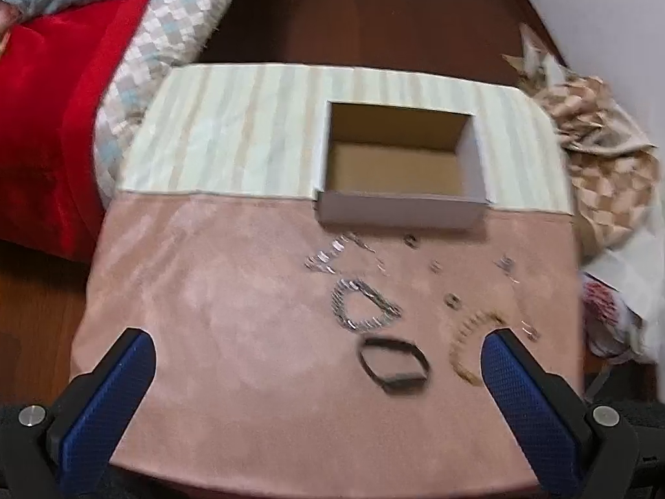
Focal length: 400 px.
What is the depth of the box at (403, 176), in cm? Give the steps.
Real span ≈ 13.8 cm
Edges: (400, 229), (408, 107)
Span in the image = sqrt((408 - 400)^2 + (229 - 107)^2) = 122 px
Distance from the camera = focal length * real span / span in the image = 400 * 13.8 / 122 = 45.2 cm
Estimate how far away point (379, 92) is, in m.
0.522
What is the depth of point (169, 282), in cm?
39.9
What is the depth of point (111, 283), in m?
0.396
